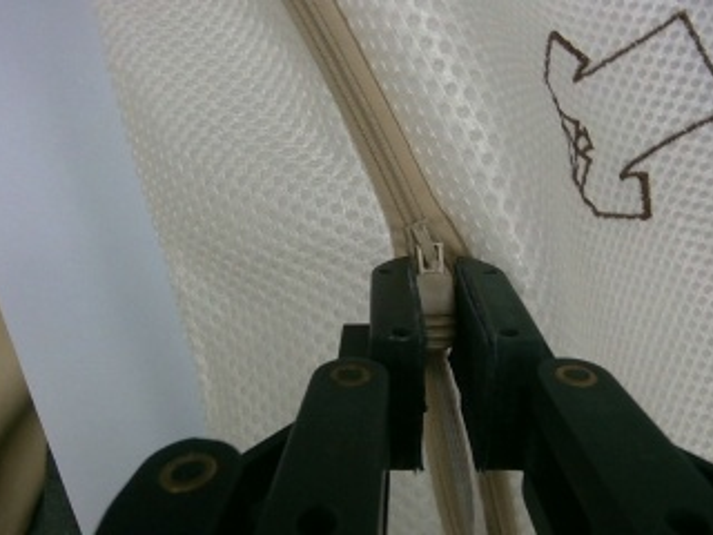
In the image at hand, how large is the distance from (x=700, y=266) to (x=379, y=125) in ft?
0.37

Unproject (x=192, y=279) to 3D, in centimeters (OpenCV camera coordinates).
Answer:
(-4.0, 0.3, 12.4)

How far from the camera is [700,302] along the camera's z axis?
0.461 ft

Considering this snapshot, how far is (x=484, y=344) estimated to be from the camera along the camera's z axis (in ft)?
0.25

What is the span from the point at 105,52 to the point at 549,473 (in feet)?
0.43

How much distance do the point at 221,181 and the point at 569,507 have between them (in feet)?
0.30

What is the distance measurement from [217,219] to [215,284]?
16 millimetres

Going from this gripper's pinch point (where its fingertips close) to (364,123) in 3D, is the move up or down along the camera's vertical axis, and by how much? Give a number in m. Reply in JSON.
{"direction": "up", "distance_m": 0.035}

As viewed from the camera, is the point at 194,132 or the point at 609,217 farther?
the point at 609,217

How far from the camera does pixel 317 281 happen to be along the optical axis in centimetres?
10.6

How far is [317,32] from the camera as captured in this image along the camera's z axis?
9.6 cm

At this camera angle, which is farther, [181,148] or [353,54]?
[181,148]

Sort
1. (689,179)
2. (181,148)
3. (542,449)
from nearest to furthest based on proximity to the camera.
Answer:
(542,449), (181,148), (689,179)

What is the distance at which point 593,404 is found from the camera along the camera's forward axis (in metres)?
0.06

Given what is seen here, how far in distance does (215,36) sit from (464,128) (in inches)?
2.37

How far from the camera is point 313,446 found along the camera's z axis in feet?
0.19

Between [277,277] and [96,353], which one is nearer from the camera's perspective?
[277,277]

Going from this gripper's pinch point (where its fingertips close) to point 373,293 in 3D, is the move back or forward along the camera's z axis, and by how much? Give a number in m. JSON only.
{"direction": "back", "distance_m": 0.025}

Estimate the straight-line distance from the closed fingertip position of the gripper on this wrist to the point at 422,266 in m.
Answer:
0.02

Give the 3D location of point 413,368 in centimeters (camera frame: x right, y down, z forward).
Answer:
(0.9, 1.6, 7.5)

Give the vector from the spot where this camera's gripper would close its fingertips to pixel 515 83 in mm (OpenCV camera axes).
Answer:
(21, -51, 2)

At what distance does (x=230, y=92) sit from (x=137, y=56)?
1.09 inches

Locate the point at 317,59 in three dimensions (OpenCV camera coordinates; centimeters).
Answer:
(-0.8, -4.2, 9.8)

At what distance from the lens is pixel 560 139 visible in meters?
0.14

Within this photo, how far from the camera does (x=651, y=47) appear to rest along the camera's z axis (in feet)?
0.47

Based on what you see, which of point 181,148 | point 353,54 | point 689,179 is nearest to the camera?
point 353,54

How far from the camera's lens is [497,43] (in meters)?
0.11
